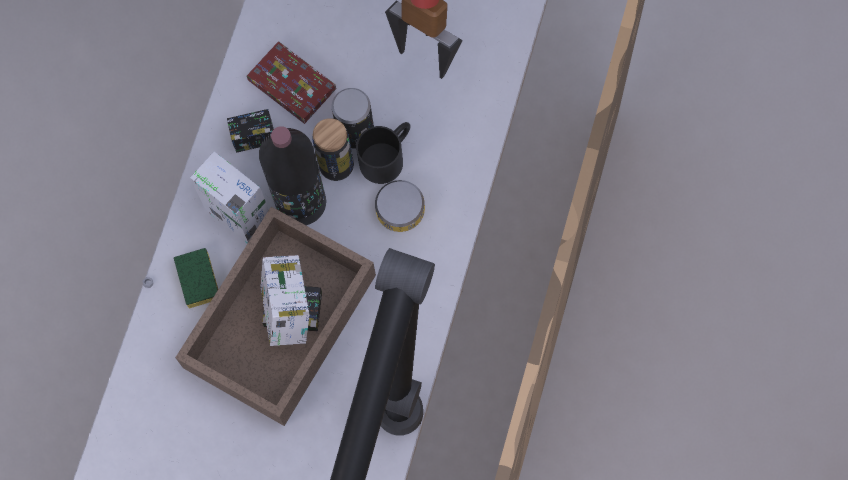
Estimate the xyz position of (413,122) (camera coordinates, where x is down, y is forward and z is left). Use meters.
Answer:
(-0.207, 2.773, 0.018)

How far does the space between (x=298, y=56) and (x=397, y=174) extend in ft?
0.93

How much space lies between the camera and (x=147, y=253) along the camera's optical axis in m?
3.52

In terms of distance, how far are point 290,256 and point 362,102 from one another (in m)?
0.29

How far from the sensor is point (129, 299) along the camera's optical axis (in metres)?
3.49

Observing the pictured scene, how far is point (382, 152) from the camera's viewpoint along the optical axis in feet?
9.03

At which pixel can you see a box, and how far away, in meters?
(284, 300), 2.546 meters

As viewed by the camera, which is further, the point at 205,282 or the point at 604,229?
the point at 604,229

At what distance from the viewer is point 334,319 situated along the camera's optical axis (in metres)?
2.59

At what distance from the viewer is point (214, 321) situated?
2.63 m

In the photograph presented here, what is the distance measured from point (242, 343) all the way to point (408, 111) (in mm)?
504

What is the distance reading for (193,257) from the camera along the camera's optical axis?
2677 mm

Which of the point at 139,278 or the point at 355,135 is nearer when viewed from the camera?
the point at 355,135

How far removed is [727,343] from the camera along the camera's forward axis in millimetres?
3420

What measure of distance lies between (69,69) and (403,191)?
4.225 ft

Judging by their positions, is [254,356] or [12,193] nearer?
[254,356]

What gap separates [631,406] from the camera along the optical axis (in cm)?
338.3

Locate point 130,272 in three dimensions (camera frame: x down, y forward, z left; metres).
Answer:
(0.072, 3.507, 0.653)

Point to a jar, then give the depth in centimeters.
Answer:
[333,149], 260.3 centimeters
